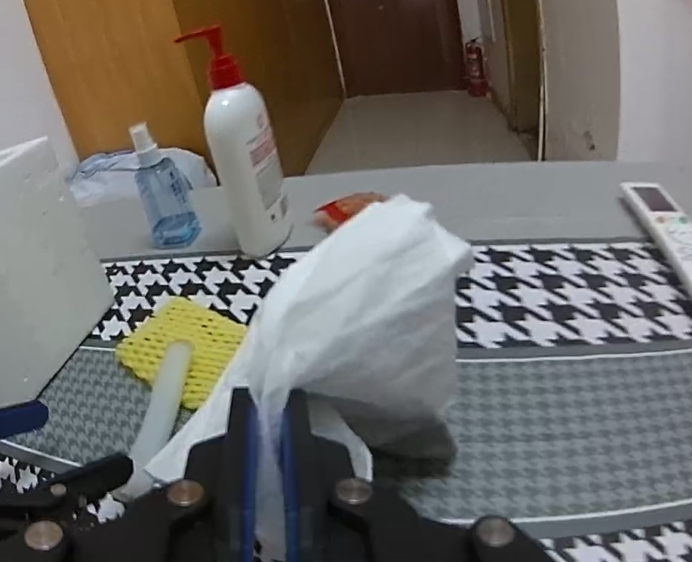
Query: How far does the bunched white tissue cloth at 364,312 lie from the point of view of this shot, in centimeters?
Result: The camera is 13.6 cm from the bunched white tissue cloth at 364,312.
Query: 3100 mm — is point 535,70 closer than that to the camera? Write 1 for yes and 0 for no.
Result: 1
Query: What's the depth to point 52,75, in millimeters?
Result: That's 1322 mm.
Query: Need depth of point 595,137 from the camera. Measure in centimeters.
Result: Its depth is about 129.9 cm.
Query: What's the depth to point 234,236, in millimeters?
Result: Around 440 mm.
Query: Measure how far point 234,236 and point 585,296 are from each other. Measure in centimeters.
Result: They're about 31.8 cm apart.
